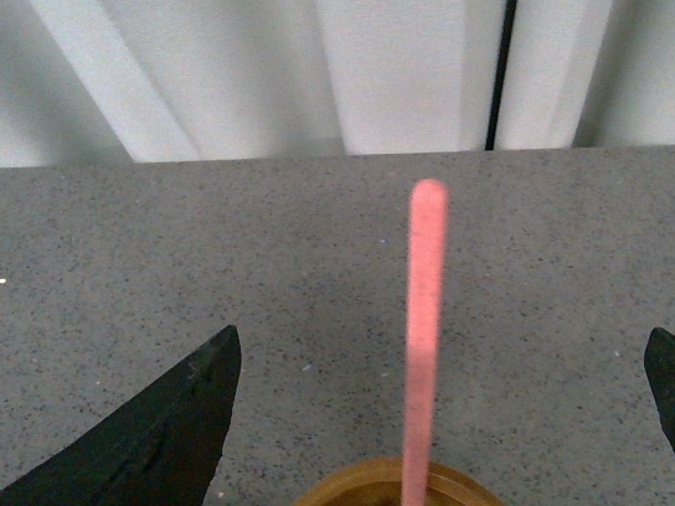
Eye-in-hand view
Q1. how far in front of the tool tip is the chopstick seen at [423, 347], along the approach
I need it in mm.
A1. 7 mm

